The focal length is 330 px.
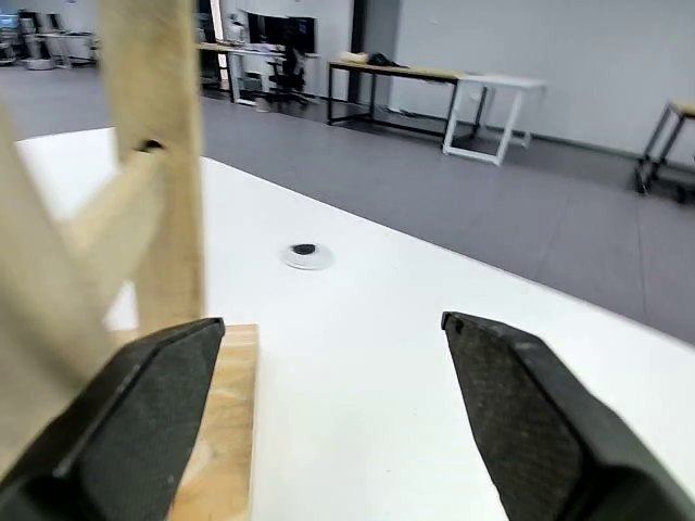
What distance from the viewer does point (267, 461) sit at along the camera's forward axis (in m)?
0.194

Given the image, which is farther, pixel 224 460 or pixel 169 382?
pixel 224 460

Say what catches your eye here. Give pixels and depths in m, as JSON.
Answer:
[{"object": "small round dark grommet", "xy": [304, 250], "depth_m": 0.383}]

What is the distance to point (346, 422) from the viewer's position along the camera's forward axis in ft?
0.719

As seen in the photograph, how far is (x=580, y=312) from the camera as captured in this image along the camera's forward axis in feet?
1.092

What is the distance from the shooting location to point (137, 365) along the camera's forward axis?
63mm

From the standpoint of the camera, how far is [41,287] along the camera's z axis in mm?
67

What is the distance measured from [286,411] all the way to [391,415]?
2.83 inches

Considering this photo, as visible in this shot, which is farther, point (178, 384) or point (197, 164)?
point (197, 164)

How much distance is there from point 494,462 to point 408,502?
14.0 cm

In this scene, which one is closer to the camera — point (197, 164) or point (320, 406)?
point (197, 164)

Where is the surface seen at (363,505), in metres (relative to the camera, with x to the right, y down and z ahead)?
(0.011, 0.120, 0.182)

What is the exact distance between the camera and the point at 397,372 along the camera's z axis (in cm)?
25.6

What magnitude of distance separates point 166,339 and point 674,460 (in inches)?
12.60

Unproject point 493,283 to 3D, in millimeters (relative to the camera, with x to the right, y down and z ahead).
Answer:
(164, -4, 359)

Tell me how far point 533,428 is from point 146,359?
0.074 m

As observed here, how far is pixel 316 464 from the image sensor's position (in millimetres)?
196

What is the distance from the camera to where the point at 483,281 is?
14.14 inches
